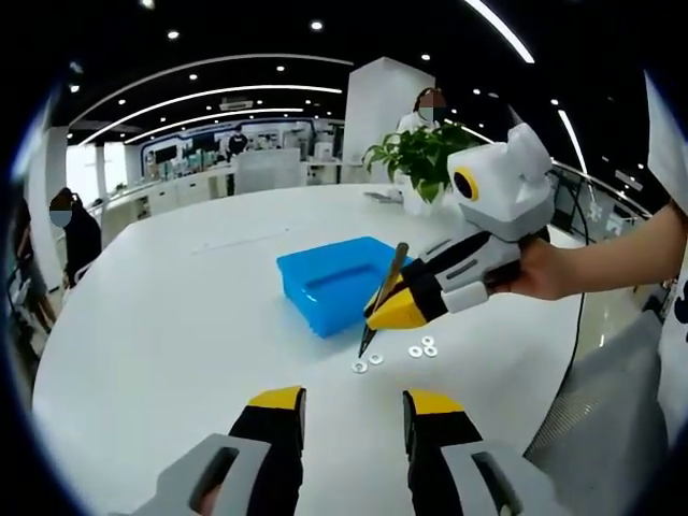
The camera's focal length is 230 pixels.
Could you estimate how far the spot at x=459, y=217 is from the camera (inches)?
30.6in
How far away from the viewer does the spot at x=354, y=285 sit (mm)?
345mm
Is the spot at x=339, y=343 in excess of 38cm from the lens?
nope
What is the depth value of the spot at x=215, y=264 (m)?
0.370m
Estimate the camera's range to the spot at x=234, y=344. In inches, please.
9.0in
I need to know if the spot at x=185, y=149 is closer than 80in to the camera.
nope
